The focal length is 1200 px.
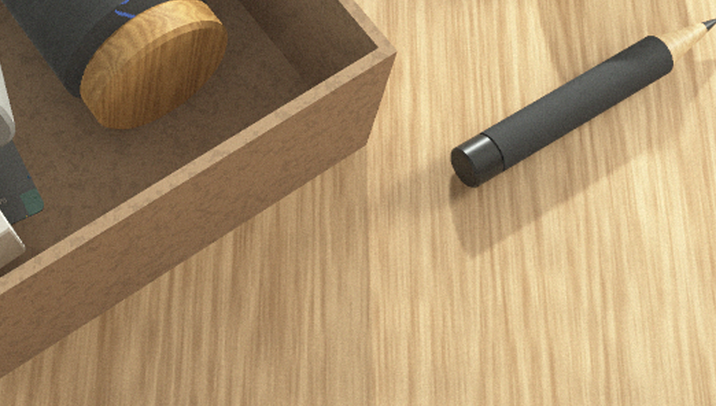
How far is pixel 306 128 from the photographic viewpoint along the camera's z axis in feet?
1.409

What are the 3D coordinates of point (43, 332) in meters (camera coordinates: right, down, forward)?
(-0.112, 0.046, 0.424)

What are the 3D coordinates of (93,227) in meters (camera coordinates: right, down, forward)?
(-0.085, 0.008, 0.383)

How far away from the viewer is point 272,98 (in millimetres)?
493

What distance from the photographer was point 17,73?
48.1cm

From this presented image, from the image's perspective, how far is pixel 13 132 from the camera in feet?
1.301

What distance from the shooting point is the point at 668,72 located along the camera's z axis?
0.517 m

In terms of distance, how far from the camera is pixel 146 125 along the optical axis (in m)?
0.480

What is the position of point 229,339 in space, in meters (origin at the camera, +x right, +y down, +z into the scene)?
(-0.048, 0.051, 0.452)

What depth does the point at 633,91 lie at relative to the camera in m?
0.508

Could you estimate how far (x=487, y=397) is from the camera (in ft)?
1.503

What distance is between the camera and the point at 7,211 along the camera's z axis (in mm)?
456
